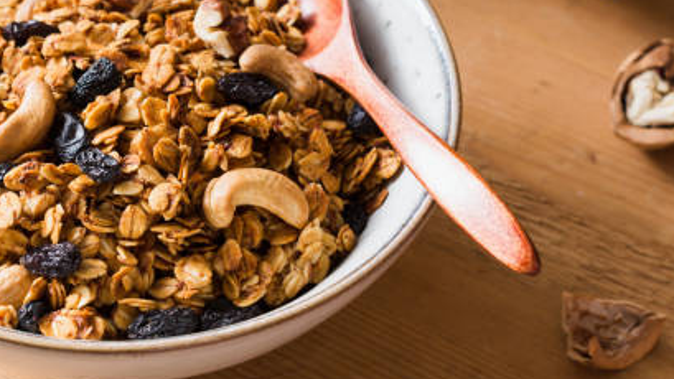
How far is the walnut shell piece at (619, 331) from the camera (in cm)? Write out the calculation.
Endpoints: (562, 327), (663, 327)
True size ≈ 2.7 cm
Size in pixels = 663 − 562 = 101 px
Focal length ≈ 1730 px
Depth = focal length × true size ÷ size in pixels = 1730 × 2.7 ÷ 101 = 46.2 cm
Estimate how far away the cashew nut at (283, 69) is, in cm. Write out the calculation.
Endpoints: (244, 50), (317, 89)
True size ≈ 2.2 cm
Size in pixels = √((317 − 244)² + (89 − 50)²) = 83 px
Depth = focal length × true size ÷ size in pixels = 1730 × 2.2 ÷ 83 = 45.9 cm
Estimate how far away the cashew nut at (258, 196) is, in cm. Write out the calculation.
Endpoints: (203, 198), (307, 198)
True size ≈ 2.6 cm
Size in pixels = 307 − 203 = 104 px
Depth = focal length × true size ÷ size in pixels = 1730 × 2.6 ÷ 104 = 43.2 cm
